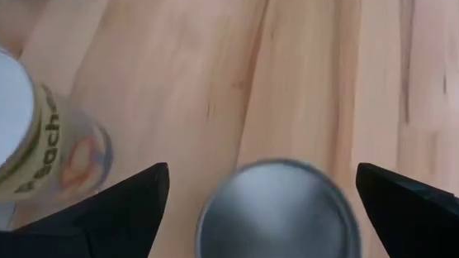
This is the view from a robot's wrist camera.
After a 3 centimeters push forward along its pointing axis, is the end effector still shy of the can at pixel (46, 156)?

no

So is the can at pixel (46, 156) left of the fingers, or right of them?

Going by the photo, left.

